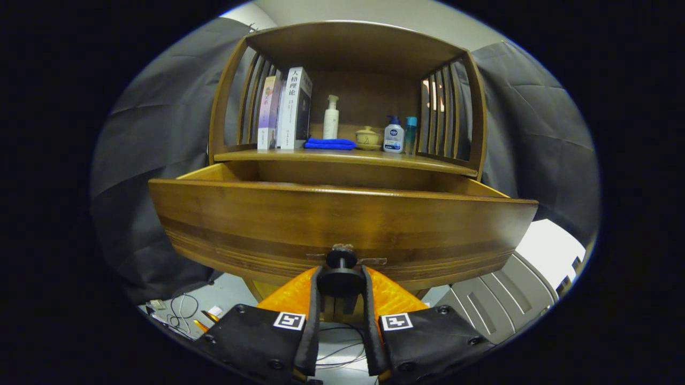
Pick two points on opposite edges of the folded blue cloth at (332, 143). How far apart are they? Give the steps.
Physical size ≈ 13.3 cm
Edges: (304, 143), (355, 144)
Apparent size = √((355 - 304)² + (144 - 143)²) = 51 px
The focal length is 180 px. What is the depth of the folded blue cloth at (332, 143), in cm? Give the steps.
Depth = focal length × physical size / apparent size = 180 × 13.3 / 51 = 46.9 cm
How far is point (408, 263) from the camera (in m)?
0.148
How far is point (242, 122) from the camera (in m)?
0.332
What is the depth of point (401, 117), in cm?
54.9
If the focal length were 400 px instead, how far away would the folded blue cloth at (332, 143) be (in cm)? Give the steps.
Depth = focal length × physical size / apparent size = 400 × 13.3 / 51 = 104.3 cm
